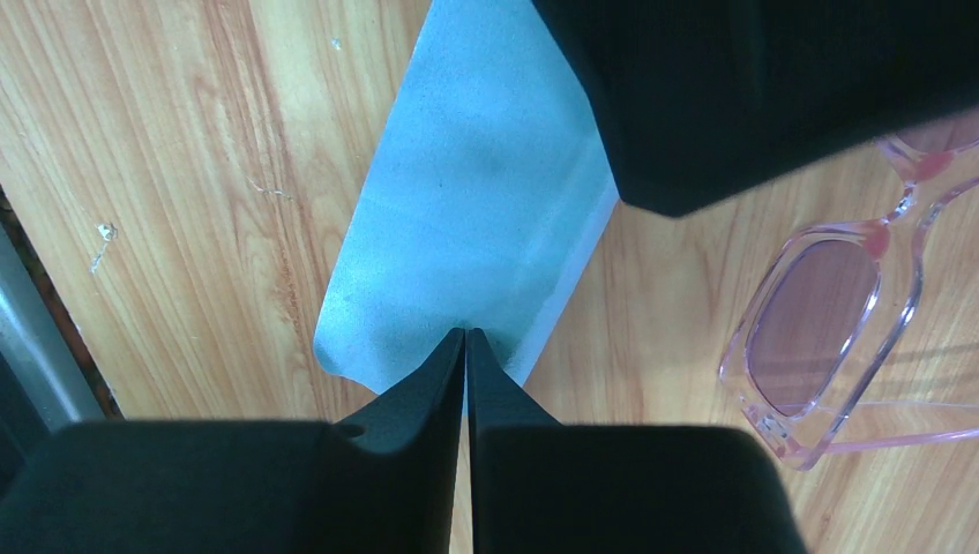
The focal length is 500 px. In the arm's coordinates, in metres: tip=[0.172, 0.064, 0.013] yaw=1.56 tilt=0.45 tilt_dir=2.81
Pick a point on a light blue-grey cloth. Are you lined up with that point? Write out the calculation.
Light blue-grey cloth: at (487, 202)
Spot straight below the gripper: (464, 333)
Error right in the image ~ 0.007 m
Error up in the image ~ 0.042 m
Image right, in the arm's axes = (cos(yaw), sin(yaw)) = (cos(1.56), sin(1.56)) = (0.011, 1.000)
Image up, in the arm's axes = (-sin(yaw), cos(yaw)) = (-1.000, 0.011)
Move = error right * image right + error up * image up = 0.007 * (0.011, 1.000) + 0.042 * (-1.000, 0.011) = (-0.042, 0.007) m
Goal = tip + move = (0.172, 0.064) + (-0.042, 0.007) = (0.130, 0.071) m
Distance to move = sqrt((-0.042)**2 + 0.007**2) = 0.043 m
Lined up (within 0.02 m)? 0.043 >= 0.02, so no
